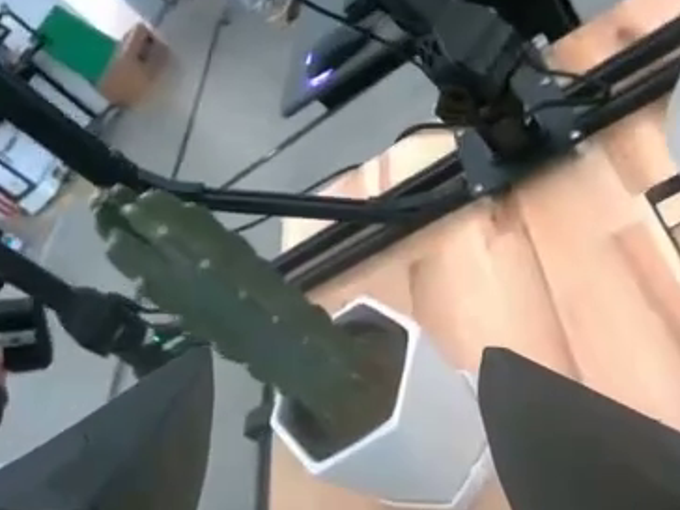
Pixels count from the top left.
Which of these is closer to the viewer: point (402, 226) or point (598, 167)?
point (598, 167)
Work out how far point (380, 275) is from the camera's viewpoint. Say it as you would aloud.
seventy-three centimetres
Compare the depth of point (514, 454) and point (36, 499); which is closer to the camera?
point (36, 499)
Please give distance of point (380, 275) from point (514, 454). Say it as you would aloud.
sixty-four centimetres
